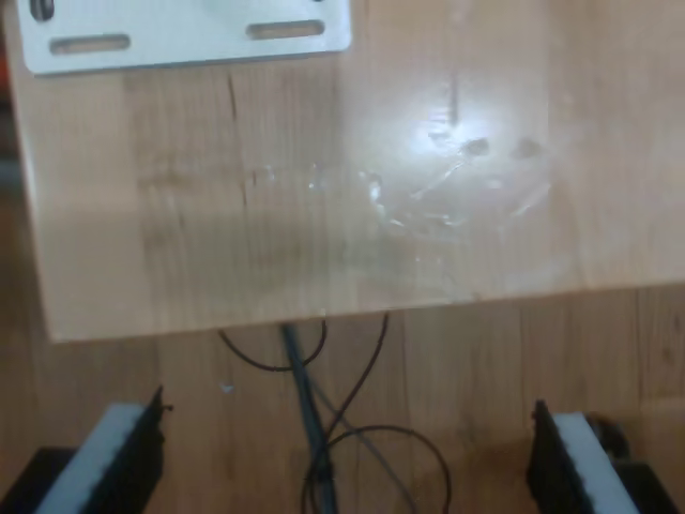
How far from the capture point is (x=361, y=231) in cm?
27.6

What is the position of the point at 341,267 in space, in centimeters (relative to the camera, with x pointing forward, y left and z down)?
(27.7, 0.4, 0.5)

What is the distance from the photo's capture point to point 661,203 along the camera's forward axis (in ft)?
0.939

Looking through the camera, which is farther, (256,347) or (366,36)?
(256,347)

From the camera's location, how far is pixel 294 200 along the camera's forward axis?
271mm

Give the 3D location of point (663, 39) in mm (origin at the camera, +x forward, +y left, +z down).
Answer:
(274, -131, -90)

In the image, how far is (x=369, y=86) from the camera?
0.267 metres

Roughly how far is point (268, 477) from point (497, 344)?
0.850 ft

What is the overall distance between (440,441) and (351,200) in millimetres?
438

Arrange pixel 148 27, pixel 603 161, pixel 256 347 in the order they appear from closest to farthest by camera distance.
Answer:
pixel 148 27, pixel 603 161, pixel 256 347

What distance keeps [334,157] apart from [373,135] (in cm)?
1.9

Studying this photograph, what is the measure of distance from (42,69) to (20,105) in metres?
0.017

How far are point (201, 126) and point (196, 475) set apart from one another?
0.464 meters

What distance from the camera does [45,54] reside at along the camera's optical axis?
25.1 centimetres

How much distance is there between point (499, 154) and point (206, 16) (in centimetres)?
13.1

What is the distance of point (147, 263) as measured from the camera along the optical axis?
10.57 inches

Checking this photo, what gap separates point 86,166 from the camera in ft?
0.853

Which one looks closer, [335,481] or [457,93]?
[457,93]

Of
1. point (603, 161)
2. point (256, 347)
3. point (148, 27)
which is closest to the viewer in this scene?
point (148, 27)

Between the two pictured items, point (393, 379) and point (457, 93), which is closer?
point (457, 93)

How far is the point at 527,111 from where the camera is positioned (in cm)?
27.6

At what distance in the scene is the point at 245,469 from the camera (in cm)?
63.8

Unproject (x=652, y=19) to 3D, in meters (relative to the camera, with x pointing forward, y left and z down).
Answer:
(0.273, -0.125, -0.098)
